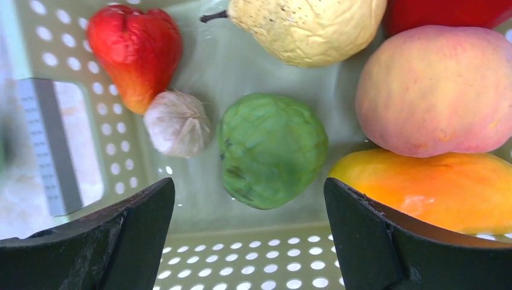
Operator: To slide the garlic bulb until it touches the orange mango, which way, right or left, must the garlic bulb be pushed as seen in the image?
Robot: right
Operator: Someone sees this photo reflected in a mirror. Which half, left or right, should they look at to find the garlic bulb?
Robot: right
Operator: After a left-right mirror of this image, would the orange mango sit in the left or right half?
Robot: left
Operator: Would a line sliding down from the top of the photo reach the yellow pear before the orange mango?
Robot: yes
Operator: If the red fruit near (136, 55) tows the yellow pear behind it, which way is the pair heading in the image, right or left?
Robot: left
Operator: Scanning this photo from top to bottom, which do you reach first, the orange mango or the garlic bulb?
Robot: the garlic bulb
